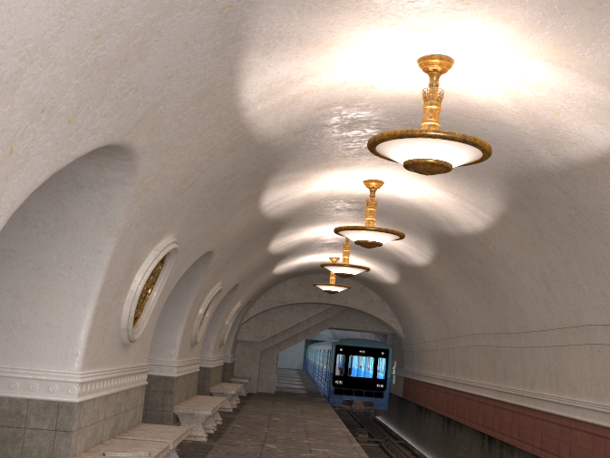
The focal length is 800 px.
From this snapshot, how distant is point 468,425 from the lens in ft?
53.9

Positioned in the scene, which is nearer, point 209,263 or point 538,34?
point 538,34

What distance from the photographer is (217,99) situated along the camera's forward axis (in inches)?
241

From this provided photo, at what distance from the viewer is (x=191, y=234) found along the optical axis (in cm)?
945

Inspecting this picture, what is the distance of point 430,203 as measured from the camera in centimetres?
1190

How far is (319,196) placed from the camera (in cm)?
1222

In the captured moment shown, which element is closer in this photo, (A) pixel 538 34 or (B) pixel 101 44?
(B) pixel 101 44

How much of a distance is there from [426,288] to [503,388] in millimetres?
4701

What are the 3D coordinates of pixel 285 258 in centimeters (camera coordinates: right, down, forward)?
(-47, 69, 1901)

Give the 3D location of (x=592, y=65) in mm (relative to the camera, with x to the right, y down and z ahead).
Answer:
(2126, -1207, 5905)

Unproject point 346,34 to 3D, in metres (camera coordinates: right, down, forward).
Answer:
(0.31, -1.42, 5.91)

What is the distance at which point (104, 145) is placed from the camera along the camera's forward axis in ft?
17.0

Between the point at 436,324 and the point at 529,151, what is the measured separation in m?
11.9

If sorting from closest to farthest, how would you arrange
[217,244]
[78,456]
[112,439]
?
[78,456], [112,439], [217,244]

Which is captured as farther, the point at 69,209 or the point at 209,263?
the point at 209,263

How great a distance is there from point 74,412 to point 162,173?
2.13 meters

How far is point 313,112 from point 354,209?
20.1 ft

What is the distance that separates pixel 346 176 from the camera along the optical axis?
11.0m

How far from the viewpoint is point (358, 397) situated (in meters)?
27.9

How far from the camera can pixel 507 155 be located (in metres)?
8.49

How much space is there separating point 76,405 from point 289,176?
14.4 ft

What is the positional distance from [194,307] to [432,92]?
7.61 metres

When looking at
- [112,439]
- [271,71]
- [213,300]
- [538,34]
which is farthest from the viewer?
[213,300]
